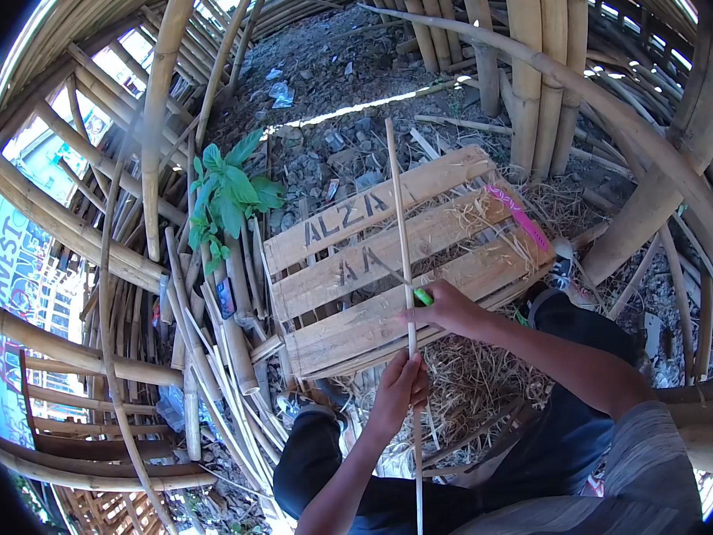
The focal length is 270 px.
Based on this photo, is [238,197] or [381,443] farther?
[238,197]

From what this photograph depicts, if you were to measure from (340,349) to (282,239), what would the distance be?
0.990ft

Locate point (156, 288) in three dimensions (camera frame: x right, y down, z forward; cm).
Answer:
(-104.3, 11.4, 113.9)

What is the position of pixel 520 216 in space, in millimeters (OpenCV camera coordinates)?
(341, -105, 488)

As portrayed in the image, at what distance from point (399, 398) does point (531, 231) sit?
1.351ft

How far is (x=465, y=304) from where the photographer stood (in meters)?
0.337

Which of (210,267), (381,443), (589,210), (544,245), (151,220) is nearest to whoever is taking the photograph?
(381,443)

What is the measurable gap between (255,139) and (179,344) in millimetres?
938

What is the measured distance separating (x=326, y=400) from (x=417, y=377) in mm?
603

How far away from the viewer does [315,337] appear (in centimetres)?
54.5

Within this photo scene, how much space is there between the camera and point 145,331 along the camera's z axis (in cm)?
126.4

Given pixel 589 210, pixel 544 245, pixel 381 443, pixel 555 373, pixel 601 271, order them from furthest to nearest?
pixel 589 210
pixel 601 271
pixel 544 245
pixel 381 443
pixel 555 373

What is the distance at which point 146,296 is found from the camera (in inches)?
49.11

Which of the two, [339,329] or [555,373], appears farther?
[339,329]

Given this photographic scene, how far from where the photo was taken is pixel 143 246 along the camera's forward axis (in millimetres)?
1206

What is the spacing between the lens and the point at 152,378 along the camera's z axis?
3.069 feet

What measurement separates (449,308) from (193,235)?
1171 mm

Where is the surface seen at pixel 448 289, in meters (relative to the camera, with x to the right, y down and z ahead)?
(0.123, 0.030, 0.353)

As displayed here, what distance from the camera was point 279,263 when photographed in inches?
24.79

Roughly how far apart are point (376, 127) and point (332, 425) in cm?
131.1

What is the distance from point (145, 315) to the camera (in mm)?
1249

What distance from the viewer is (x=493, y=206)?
513 millimetres

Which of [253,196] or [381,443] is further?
[253,196]
